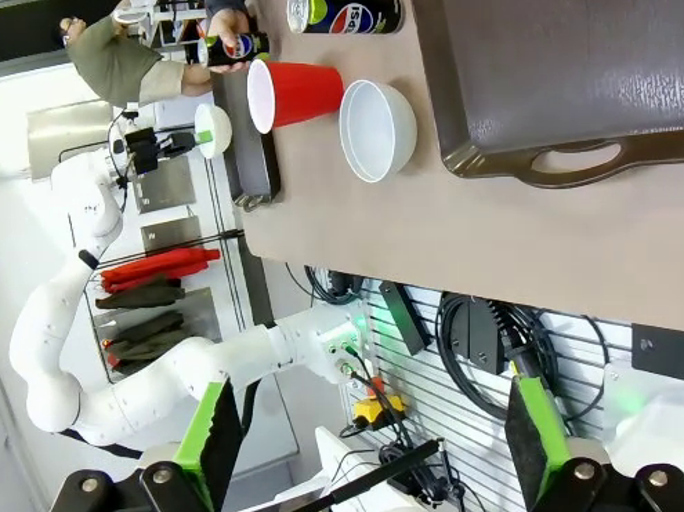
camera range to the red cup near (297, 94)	0.607 metres.
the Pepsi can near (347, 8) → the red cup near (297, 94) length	0.166 metres.
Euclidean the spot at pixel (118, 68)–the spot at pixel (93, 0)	1.210 metres.
